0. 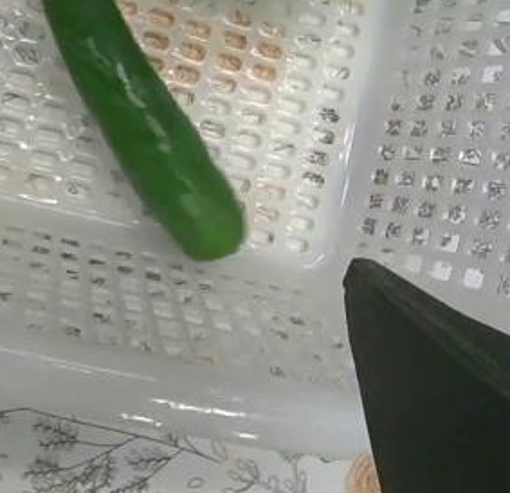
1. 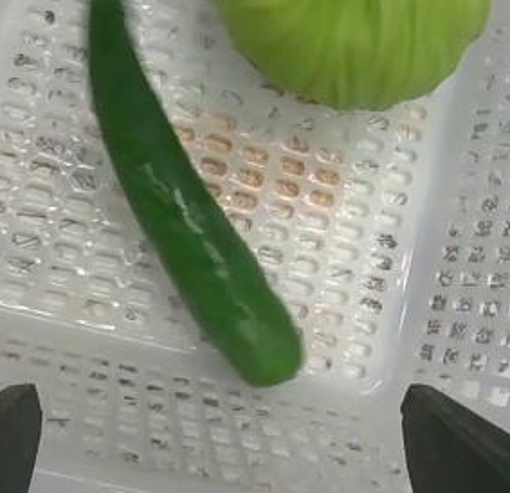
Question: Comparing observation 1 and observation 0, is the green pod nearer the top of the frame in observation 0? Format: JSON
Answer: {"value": "yes"}

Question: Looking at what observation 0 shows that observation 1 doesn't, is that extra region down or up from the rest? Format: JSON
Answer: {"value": "down"}

